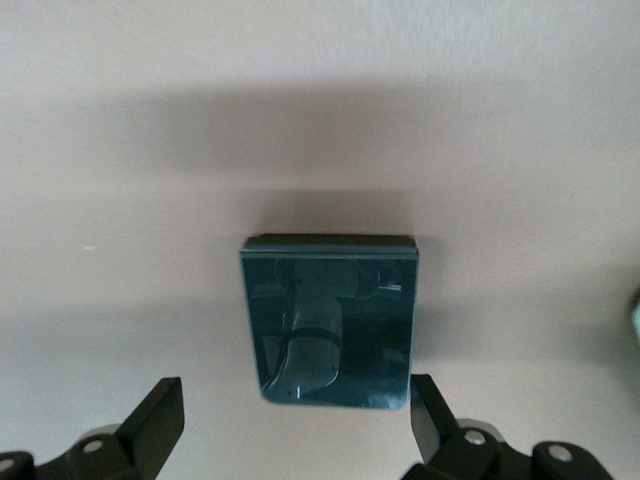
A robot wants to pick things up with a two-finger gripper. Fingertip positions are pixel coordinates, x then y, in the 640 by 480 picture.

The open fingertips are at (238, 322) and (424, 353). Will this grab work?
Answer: Yes

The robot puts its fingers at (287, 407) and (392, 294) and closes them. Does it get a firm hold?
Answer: No

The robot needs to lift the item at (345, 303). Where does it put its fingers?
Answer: [[235, 315], [434, 322]]

